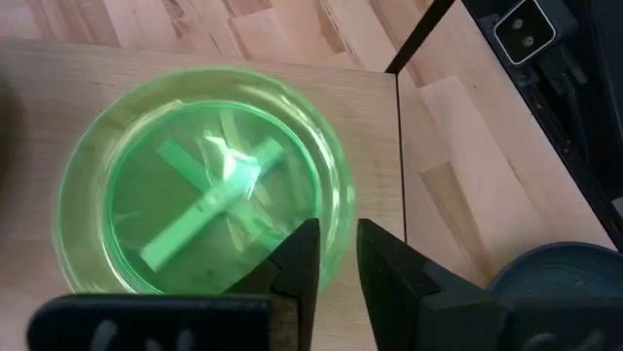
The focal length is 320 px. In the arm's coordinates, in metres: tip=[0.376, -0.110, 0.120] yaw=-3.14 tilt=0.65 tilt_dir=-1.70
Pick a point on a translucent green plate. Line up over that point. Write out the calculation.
Translucent green plate: pixel (209, 190)
Spot straight below the gripper: (309, 255)
Gap right in the picture ≈ -0.067 m
Gap up in the picture ≈ 0.035 m
Picture right, in the arm's axes = (cos(yaw), sin(yaw)) = (cos(-3.14), sin(-3.14)) = (-1.000, -0.002)
Picture up, in the arm's axes = (-sin(yaw), cos(yaw)) = (0.002, -1.000)
Move = gap right × picture right + gap up × picture up = -0.067 × (-1.000, -0.002) + 0.035 × (0.002, -1.000) = (0.067, -0.035) m
Goal = tip + move = (0.376, -0.110) + (0.067, -0.035) = (0.443, -0.145) m
Distance to move = √(0.067² + (-0.035)²) = 0.076 m
Already lined up (within 0.02 m)? 0.076 ≥ 0.02, so no
